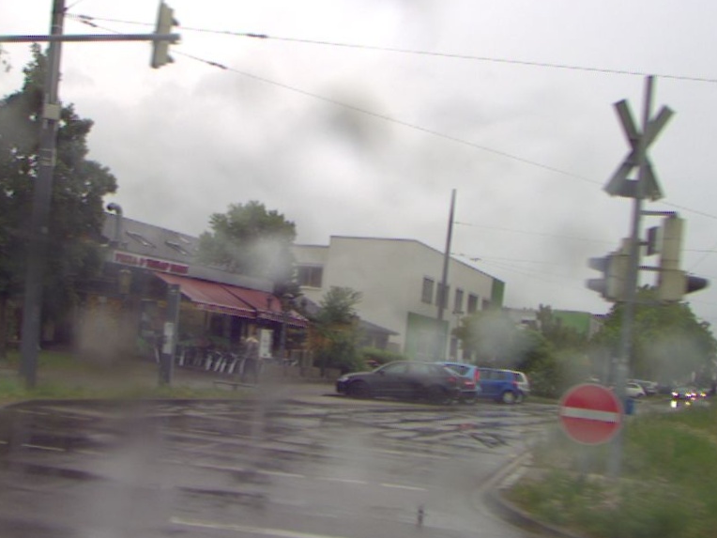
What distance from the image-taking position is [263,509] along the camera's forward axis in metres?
7.95

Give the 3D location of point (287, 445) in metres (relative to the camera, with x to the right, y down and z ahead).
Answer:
(-1.03, 2.46, 13.27)

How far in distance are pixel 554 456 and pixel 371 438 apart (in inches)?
123

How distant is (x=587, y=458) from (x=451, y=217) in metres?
41.0

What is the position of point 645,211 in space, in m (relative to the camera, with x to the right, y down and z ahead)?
(3.60, -0.67, 12.76)

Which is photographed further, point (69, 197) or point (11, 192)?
point (11, 192)

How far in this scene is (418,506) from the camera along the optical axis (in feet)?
30.9

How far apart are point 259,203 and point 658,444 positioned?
3018 centimetres

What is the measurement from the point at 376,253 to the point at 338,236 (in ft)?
10.4

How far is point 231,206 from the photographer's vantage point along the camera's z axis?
4515 centimetres

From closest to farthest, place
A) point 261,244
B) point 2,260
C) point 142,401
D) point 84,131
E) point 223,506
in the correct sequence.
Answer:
1. point 223,506
2. point 142,401
3. point 2,260
4. point 84,131
5. point 261,244

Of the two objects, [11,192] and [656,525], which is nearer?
[656,525]

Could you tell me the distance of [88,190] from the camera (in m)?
27.7

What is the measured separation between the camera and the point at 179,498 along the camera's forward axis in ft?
26.6

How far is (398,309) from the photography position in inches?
2602

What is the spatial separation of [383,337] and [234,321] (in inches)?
859

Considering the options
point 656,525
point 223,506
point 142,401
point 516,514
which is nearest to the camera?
point 223,506

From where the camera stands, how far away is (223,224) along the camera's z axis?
1732 inches

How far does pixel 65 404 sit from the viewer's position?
52.7 ft

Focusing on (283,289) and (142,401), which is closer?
(142,401)

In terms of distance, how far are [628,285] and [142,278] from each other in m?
25.7

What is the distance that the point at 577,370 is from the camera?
61.8 m

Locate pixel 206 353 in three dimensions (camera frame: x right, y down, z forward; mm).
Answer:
(-6345, 3371, 38140)
